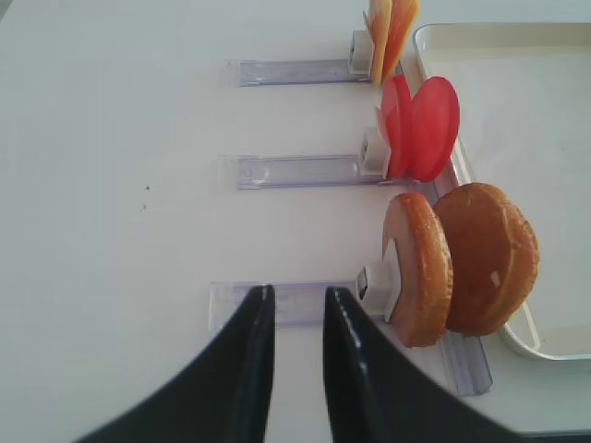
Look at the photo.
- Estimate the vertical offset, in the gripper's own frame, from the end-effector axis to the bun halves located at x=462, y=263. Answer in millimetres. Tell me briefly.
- Move the gripper 71 mm down.
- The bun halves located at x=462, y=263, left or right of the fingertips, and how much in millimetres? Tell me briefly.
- Estimate: 105 mm to the right.
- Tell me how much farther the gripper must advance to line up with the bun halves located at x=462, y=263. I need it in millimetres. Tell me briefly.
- 149 mm.
